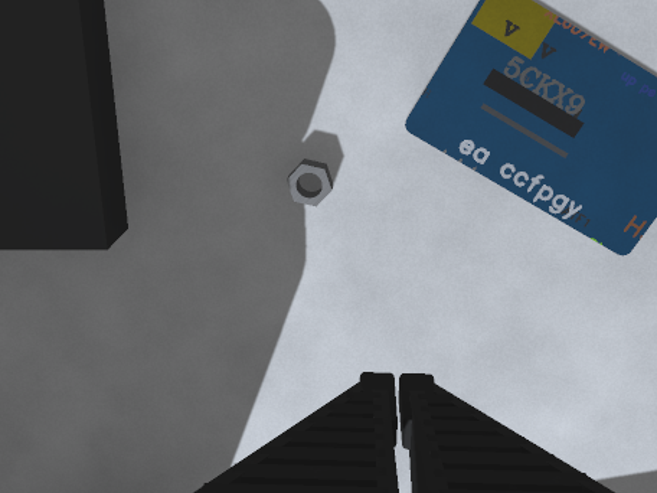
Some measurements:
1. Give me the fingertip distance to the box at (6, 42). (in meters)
0.149m
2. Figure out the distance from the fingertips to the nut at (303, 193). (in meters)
0.093m
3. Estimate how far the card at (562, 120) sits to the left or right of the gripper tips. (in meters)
right 0.055m
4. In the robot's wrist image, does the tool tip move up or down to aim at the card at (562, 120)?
up
